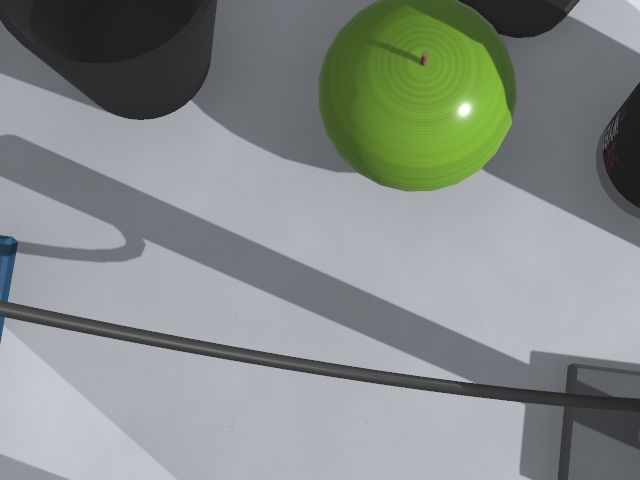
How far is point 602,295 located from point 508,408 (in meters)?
0.07

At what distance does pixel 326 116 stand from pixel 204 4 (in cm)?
7.9

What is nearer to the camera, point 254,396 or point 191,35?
point 191,35

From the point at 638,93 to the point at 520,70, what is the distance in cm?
9.2

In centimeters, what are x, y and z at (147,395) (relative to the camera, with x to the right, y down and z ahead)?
(-7.4, 6.7, 55.4)

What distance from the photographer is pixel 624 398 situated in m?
0.41

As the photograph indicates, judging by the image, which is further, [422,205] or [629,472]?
[422,205]

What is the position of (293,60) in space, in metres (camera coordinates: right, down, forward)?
(-0.012, -0.081, 0.583)

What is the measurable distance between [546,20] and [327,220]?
133mm

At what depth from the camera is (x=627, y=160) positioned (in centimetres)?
52.4

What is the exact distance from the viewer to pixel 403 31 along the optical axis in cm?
50.7

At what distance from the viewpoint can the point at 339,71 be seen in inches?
20.30

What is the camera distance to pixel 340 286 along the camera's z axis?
22.16 inches

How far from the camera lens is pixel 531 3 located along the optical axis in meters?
0.58

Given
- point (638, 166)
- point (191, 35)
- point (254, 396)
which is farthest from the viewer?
point (254, 396)

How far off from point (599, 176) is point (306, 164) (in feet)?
0.43

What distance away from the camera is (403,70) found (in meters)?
0.50

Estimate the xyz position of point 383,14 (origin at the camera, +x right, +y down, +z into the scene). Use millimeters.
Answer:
(25, -90, 515)

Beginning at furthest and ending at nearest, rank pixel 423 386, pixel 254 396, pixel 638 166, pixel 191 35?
1. pixel 254 396
2. pixel 638 166
3. pixel 191 35
4. pixel 423 386

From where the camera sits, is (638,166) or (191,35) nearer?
(191,35)

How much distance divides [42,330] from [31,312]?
19.0 centimetres

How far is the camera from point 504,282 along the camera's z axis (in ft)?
1.85

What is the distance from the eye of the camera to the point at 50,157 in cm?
57.5
